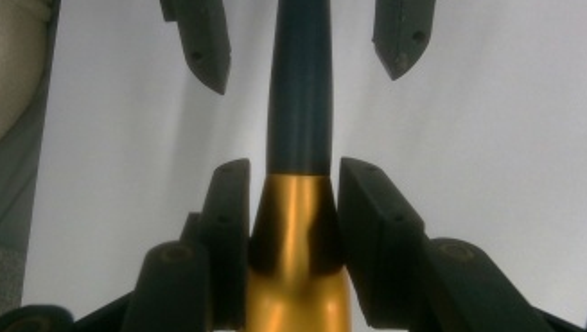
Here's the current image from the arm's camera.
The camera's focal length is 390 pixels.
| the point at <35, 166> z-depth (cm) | 24 |
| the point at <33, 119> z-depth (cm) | 23 |
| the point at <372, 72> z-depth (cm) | 20 |
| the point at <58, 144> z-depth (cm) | 19 |
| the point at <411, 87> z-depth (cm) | 20 |
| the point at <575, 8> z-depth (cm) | 20 |
